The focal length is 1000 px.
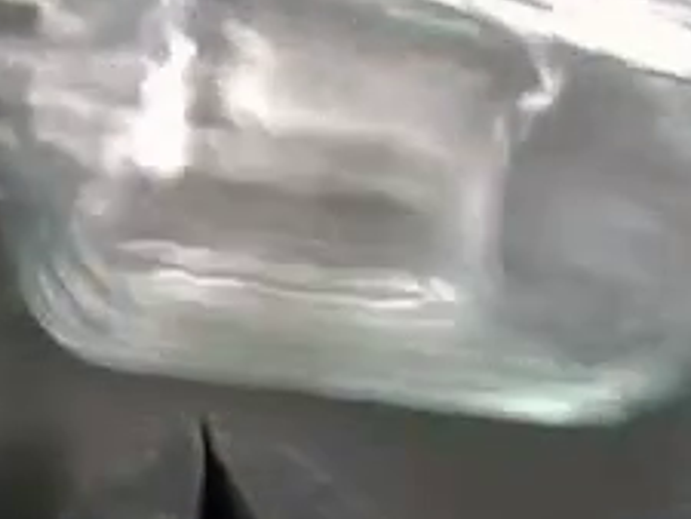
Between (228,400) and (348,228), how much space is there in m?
0.030

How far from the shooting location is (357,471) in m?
0.149

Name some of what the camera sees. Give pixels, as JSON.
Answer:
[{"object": "toppled clear vase", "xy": [339, 170]}]

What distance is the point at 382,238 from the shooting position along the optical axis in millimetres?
137

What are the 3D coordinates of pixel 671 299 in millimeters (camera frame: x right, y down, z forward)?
(52, 7, 180)

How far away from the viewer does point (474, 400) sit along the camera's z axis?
0.159 metres

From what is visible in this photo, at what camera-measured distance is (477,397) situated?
0.519 feet

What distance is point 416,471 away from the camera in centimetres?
15.3

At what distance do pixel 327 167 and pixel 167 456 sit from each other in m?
0.055

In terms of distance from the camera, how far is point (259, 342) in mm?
132

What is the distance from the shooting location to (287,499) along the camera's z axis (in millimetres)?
80

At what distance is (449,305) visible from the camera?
0.473ft

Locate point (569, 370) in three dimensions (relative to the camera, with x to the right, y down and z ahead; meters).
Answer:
(0.033, 0.017, 0.165)

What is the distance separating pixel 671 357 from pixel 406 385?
2.12 inches
